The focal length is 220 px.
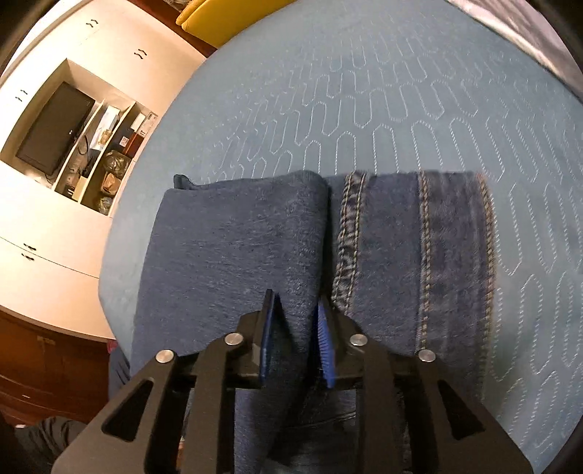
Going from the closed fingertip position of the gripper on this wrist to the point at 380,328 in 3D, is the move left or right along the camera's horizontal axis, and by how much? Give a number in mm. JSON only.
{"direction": "right", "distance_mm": 39}

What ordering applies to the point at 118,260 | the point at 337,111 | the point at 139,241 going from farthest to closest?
the point at 118,260 > the point at 139,241 > the point at 337,111

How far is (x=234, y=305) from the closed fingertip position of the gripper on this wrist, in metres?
0.039

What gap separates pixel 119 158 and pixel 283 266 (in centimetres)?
204.3

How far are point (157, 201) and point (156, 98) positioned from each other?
1973 millimetres

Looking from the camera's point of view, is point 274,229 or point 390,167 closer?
point 274,229

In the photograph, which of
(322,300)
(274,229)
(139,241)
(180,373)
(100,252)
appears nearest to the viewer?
(180,373)

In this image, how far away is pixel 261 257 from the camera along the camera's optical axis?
0.132 m

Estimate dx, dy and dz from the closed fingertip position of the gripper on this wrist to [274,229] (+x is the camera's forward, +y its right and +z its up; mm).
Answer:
(3, -12, 46)

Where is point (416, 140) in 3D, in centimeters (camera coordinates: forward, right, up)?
(14.9, 9.8, 8.4)

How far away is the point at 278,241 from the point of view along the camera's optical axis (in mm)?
127

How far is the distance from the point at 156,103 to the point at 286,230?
2.314 meters

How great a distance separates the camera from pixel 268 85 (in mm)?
321

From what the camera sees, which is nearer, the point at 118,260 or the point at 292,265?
the point at 292,265

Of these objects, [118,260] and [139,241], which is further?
[118,260]

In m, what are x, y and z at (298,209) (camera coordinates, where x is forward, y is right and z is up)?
(0.125, 0.003, 0.020)

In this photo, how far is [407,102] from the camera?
0.163 m

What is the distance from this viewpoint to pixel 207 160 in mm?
329

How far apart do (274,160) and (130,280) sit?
378 millimetres

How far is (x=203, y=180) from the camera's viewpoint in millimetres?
308

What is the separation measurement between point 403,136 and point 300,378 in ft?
0.616

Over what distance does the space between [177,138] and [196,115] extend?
0.262 feet

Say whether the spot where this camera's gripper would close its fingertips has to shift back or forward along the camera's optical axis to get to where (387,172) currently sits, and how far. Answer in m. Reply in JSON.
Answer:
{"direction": "forward", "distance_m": 0.025}

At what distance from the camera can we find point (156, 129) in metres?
0.860

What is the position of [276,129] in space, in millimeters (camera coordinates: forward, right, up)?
(252, -21, 142)

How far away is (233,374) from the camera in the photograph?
63mm

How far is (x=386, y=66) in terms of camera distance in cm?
19.2
